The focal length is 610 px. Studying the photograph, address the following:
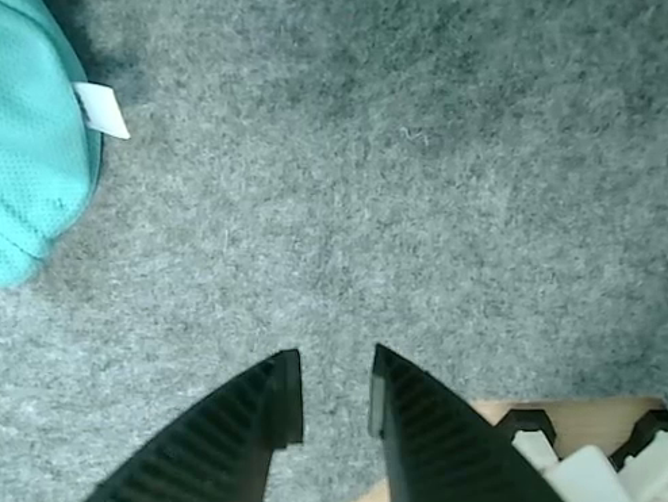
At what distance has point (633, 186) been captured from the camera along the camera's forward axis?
18.8 cm

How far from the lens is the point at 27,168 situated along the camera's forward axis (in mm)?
166

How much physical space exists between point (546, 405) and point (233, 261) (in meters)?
0.13

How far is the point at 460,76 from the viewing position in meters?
0.17

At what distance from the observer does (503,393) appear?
217mm

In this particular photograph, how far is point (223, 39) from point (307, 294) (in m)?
0.08

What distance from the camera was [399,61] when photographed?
16.8cm

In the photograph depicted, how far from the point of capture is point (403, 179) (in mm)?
182

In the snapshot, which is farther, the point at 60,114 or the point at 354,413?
the point at 354,413

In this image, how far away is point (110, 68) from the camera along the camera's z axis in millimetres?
164

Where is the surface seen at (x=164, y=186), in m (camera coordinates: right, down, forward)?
(-0.049, -0.019, 0.178)

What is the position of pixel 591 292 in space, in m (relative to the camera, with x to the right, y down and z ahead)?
(0.086, 0.014, 0.203)

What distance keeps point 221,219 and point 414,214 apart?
0.193 ft

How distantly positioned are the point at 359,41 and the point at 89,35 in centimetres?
7.0

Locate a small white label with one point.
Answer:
(102, 108)

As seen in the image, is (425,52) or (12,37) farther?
(425,52)

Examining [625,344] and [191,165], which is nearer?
[191,165]

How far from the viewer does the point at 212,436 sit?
103 millimetres
